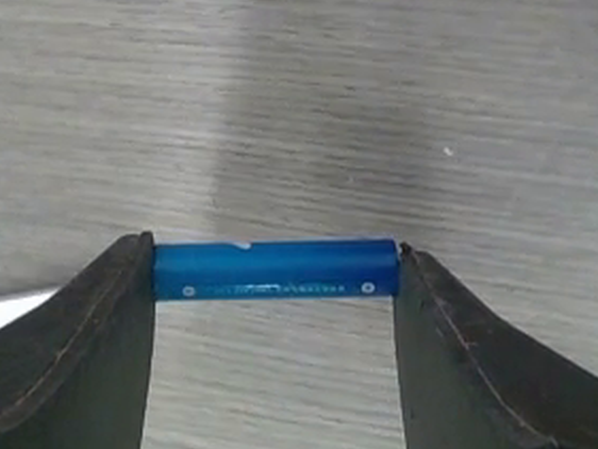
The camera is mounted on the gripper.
A straight line from the surface at [35, 264] to the surface at [243, 337] would be 5.6 centimetres long.
Looking through the camera, the surface at [32, 337] is about 9.9 centimetres away.
In the real scene, the surface at [32, 337] and the surface at [456, 405] are separated by 5.0 centimetres, point to point.
From the viewpoint of this photo, the surface at [545, 13] is 17.3 centimetres away.
